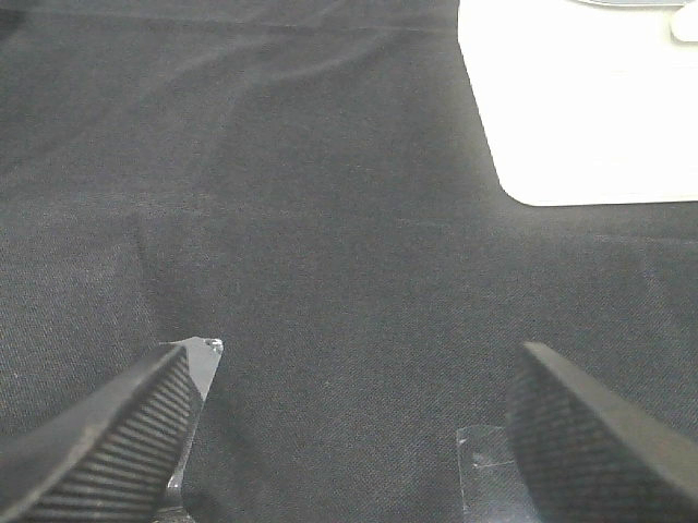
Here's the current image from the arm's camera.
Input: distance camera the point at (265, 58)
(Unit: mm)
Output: 635 mm
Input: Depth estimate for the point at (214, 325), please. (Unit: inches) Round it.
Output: 16 in
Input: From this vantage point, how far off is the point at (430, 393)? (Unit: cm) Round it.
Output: 37 cm
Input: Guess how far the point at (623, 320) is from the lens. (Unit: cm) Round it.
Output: 41 cm
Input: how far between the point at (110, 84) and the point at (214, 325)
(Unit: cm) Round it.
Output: 34 cm
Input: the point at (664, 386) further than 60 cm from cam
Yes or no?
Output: No
